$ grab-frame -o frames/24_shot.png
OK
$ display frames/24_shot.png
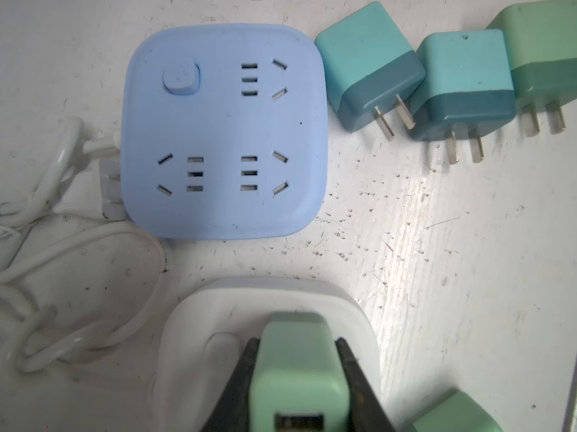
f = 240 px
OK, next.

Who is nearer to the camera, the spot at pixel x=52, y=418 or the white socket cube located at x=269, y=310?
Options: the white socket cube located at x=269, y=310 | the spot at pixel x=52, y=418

the white socket cube located at x=269, y=310

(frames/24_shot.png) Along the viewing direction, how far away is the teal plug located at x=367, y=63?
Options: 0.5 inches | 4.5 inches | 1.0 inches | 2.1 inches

4.5 inches

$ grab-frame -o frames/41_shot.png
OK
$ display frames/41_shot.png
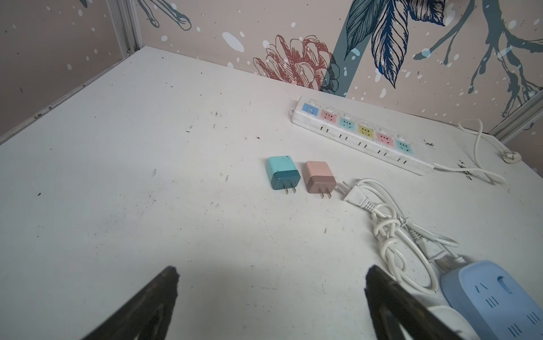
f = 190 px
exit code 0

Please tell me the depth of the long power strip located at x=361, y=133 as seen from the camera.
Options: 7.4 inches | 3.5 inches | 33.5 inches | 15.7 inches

15.7 inches

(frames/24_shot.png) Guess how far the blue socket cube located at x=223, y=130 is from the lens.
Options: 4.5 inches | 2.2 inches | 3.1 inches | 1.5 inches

4.5 inches

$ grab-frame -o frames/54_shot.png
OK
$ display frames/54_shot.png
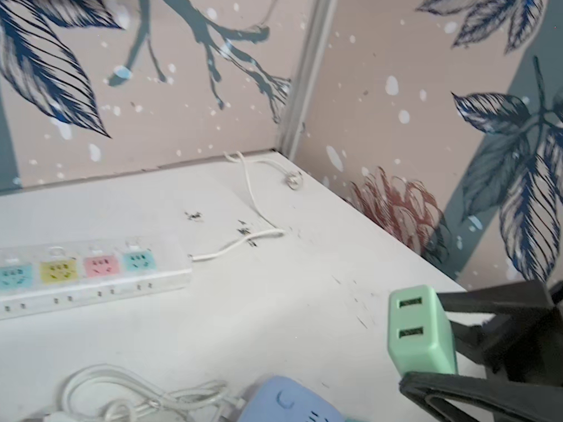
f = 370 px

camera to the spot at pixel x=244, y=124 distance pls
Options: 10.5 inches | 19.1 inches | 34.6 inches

34.6 inches

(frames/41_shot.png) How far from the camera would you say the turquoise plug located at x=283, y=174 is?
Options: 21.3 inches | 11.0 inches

11.0 inches

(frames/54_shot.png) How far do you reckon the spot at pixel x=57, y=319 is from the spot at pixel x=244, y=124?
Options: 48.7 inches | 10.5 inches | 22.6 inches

22.6 inches

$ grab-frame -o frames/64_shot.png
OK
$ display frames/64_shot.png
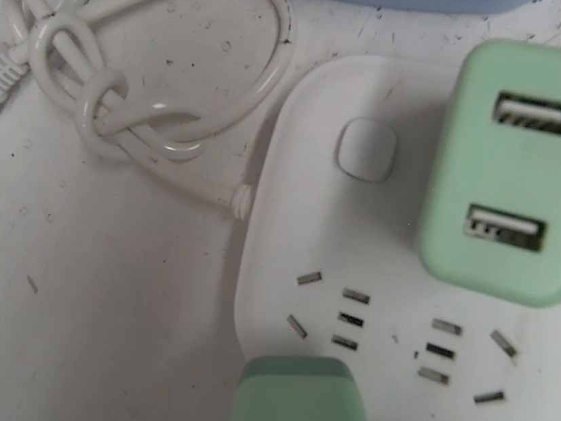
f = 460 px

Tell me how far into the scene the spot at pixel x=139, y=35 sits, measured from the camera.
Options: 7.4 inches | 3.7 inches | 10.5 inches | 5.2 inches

7.4 inches

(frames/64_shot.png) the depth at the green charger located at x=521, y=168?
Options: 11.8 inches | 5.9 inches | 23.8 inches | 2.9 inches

2.9 inches

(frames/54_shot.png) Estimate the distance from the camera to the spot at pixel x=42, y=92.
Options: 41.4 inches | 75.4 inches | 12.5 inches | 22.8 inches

22.8 inches

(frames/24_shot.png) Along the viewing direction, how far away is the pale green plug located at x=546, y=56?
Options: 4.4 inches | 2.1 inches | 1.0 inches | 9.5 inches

4.4 inches

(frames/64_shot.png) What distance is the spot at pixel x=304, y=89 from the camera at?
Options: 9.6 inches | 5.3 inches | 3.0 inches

5.3 inches

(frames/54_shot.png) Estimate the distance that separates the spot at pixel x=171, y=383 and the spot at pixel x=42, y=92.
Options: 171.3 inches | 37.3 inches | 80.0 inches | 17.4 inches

17.4 inches

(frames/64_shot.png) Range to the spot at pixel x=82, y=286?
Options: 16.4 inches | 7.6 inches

7.6 inches

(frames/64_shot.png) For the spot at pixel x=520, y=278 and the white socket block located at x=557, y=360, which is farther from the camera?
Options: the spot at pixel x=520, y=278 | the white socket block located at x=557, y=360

the white socket block located at x=557, y=360

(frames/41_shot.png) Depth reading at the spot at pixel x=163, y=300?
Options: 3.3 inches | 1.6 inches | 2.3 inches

3.3 inches

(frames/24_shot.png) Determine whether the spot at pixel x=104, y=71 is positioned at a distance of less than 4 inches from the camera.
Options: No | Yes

No

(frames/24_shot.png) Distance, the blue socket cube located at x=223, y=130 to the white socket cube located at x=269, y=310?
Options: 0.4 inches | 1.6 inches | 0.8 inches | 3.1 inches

3.1 inches

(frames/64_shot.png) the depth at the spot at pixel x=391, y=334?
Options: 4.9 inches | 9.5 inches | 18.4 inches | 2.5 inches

4.9 inches

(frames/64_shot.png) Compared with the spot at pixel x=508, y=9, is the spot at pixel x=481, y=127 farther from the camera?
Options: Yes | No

No

